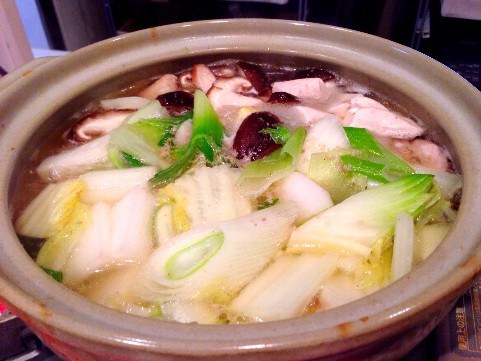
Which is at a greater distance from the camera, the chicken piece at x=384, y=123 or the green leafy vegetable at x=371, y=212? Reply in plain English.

The farther one is the chicken piece.

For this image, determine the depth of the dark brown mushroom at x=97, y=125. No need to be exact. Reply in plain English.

That's 32 centimeters.

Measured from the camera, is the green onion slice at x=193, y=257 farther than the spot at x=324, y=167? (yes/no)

no

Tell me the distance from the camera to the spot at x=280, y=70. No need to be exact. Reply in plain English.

37 centimeters or so.

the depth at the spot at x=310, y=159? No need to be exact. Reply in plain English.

I'd say 29 centimeters.

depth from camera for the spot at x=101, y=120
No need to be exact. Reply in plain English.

Roughly 32 centimeters.

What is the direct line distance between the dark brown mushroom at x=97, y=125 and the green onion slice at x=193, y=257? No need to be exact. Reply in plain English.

They're about 13 centimeters apart.

